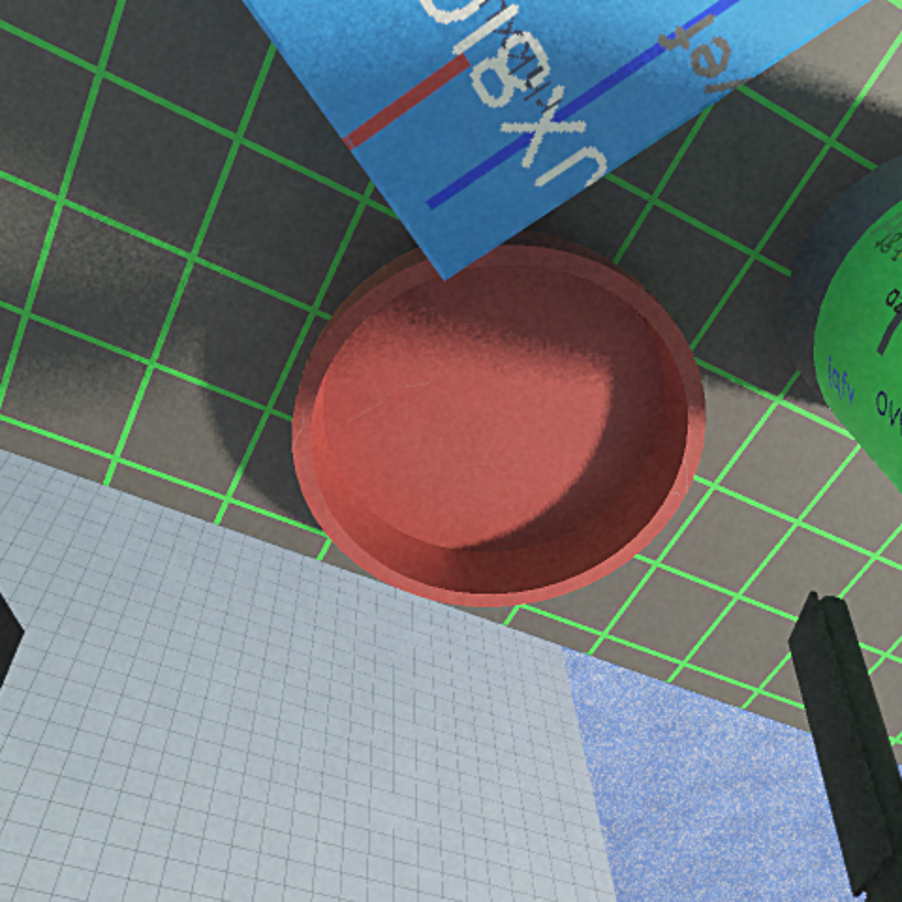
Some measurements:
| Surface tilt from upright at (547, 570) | 3° |
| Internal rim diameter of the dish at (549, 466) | 0.068 meters |
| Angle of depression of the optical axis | 59° |
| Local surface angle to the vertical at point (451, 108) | 90° |
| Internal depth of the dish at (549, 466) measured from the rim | 0.012 meters |
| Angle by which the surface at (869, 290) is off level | 90° |
